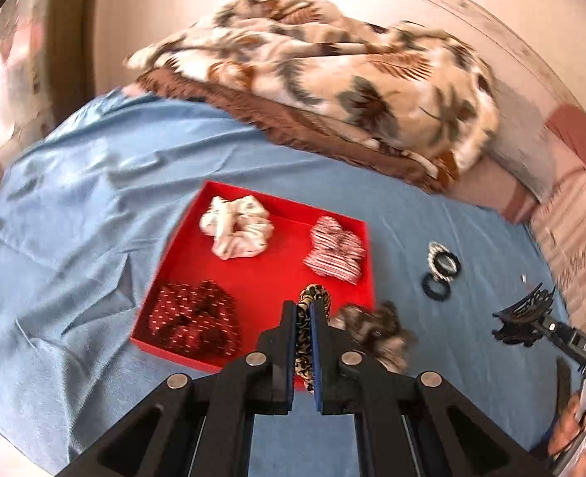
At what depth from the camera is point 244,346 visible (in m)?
0.239

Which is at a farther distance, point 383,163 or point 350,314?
point 383,163

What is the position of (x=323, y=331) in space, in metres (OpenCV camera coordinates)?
(0.011, 0.035, 0.092)

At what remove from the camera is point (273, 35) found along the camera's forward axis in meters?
0.433

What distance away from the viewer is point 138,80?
563 millimetres

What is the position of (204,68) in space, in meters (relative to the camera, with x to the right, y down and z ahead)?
(-0.194, -0.364, 0.437)

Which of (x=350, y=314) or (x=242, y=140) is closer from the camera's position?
(x=350, y=314)

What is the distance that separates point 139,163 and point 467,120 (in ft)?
2.207

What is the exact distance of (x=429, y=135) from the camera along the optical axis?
467mm

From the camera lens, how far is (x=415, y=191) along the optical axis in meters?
0.538

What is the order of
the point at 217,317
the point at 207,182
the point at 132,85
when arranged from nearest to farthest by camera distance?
1. the point at 217,317
2. the point at 207,182
3. the point at 132,85

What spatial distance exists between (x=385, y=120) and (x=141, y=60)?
0.683m

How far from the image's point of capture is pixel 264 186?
410 mm

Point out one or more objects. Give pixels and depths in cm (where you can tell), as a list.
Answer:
- leopard-print bracelet (315, 296)
- blue sheet (77, 212)
- separate black hair tie (436, 289)
- leaf-patterned blanket (327, 71): 43.0 cm
- red tray (183, 262): 28.0 cm

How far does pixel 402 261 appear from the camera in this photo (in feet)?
1.234

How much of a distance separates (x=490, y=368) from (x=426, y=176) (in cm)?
44.7

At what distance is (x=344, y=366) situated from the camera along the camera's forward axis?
69 millimetres

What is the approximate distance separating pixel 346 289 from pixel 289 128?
363 millimetres
